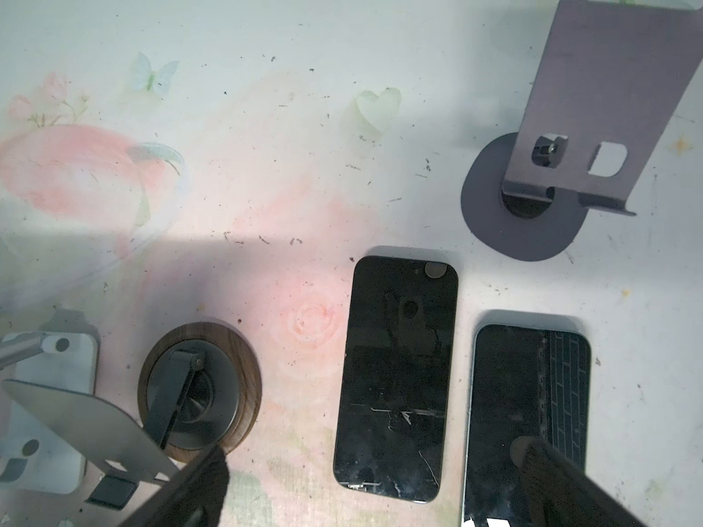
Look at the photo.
can u tell if the smartphone seen at (x=530, y=373) is left or right of gripper
Reply in plain English.
To bring the tool in line with the smartphone seen at (x=530, y=373), nudge it right.
Approach-axis distance from fingertips to the smartphone seen at (x=530, y=373), please. Reply in plain English.
The along-axis distance from the fingertips to the smartphone seen at (x=530, y=373) works out to 9.1 centimetres.
Is the cracked phone seen at (x=388, y=453) located at the right of the gripper, in this picture? (yes/no)
Yes
Compute the distance along the gripper's forward axis from the finger tips to the cracked phone seen at (x=388, y=453). Reply in plain English.
The forward distance from the fingertips along the gripper's axis to the cracked phone seen at (x=388, y=453) is 7.2 centimetres.
